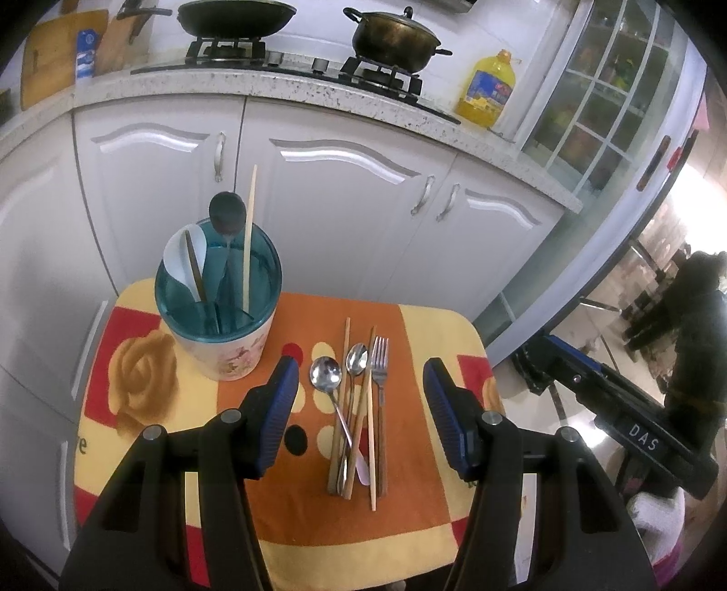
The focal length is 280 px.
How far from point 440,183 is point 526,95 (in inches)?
32.01

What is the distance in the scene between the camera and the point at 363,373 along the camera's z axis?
0.355 m

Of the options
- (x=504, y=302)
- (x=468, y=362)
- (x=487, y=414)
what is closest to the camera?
(x=487, y=414)

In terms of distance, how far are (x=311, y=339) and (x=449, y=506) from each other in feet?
0.938

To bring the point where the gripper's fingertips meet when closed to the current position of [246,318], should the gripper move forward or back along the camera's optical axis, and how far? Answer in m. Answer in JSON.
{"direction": "forward", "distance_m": 0.141}

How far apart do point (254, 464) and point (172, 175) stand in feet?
2.067

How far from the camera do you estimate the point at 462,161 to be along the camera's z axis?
1.764ft

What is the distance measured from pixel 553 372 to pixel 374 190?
0.533m

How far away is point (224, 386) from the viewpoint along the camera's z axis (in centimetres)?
28.4

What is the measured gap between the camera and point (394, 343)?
40.2 cm

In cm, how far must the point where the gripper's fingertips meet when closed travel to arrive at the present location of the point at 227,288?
19.8

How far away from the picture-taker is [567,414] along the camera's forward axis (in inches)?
42.03

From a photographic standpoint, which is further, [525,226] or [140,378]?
[525,226]

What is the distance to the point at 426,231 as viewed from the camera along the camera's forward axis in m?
0.690

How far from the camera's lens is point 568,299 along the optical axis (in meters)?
0.692

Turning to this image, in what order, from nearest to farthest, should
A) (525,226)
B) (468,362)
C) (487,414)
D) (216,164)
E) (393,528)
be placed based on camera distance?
(487,414)
(393,528)
(468,362)
(216,164)
(525,226)

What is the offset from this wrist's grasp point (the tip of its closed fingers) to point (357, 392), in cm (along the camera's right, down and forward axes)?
(-0.2, 8.3, 20.4)

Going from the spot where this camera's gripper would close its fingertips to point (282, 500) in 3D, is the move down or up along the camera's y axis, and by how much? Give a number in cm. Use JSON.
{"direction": "down", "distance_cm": 17.2}

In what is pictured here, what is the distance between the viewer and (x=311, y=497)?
0.771ft

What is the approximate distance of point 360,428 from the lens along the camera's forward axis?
0.297 meters

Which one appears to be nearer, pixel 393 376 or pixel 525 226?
pixel 393 376

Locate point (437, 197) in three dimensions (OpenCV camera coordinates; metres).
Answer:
(0.184, -0.236, 0.610)

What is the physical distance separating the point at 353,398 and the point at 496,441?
276 mm

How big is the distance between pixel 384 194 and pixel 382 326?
326 millimetres

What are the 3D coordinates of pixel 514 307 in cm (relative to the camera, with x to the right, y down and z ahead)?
(58.4, 3.7, 94.0)

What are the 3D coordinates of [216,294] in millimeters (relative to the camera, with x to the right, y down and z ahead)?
(-146, -3, 262)

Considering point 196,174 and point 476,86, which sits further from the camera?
point 476,86
